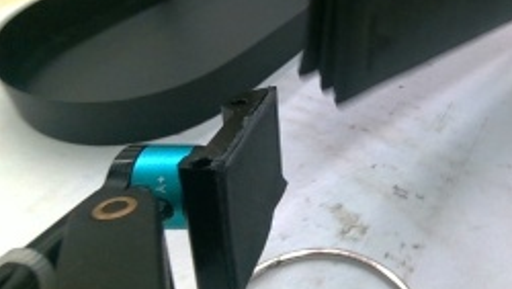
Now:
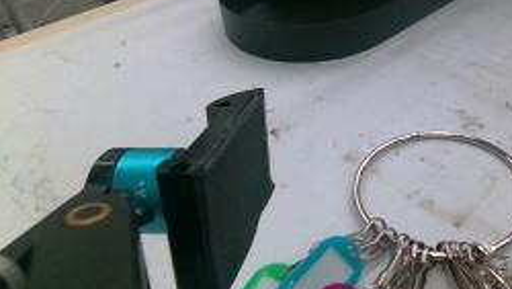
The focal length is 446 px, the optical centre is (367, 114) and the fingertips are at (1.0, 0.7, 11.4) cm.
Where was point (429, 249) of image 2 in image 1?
out of view
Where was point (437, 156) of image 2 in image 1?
out of view
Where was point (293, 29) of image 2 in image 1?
[111, 103]
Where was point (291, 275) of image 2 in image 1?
out of view
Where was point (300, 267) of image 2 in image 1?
out of view
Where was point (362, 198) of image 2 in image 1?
out of view
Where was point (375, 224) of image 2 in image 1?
out of view
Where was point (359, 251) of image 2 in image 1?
out of view
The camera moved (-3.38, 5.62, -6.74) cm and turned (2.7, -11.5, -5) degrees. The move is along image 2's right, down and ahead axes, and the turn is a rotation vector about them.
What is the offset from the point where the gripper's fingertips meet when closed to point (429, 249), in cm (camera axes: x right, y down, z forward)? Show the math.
In image 1: out of view, so can't triangulate
Depth by eye: about 19.0 cm
Right of the camera = (x - centre x) * depth / focal length = (429 - 367) * 19.0 / 446 = 2.6 cm
Down from the camera = (y - centre y) * depth / focal length = (249 - 114) * 19.0 / 446 = 5.8 cm
From the fingertips = (right, down, depth) - fingertips = (2.6, 5.8, 19.0) - (1.0, 0.7, 11.4) = (1.6, 5.1, 7.6) cm
Between the fingers? no
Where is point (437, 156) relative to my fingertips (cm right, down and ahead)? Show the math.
In image 1: out of view, so can't triangulate
Depth by eye: about 24.5 cm
Right of the camera = (x - centre x) * depth / focal length = (437 - 367) * 24.5 / 446 = 3.8 cm
Down from the camera = (y - centre y) * depth / focal length = (156 - 114) * 24.5 / 446 = 2.3 cm
From the fingertips = (right, down, depth) - fingertips = (3.8, 2.3, 24.5) - (1.0, 0.7, 11.4) = (2.8, 1.6, 13.1) cm
Between the fingers? no
